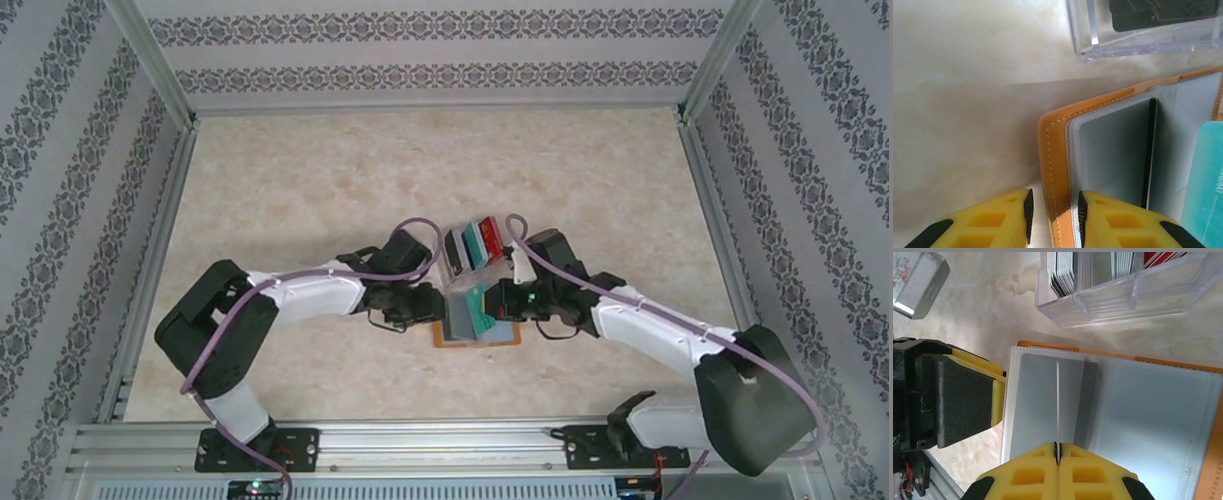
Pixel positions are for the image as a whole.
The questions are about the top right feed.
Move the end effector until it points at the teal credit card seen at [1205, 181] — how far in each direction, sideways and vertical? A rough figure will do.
right by 7 cm, then up by 1 cm
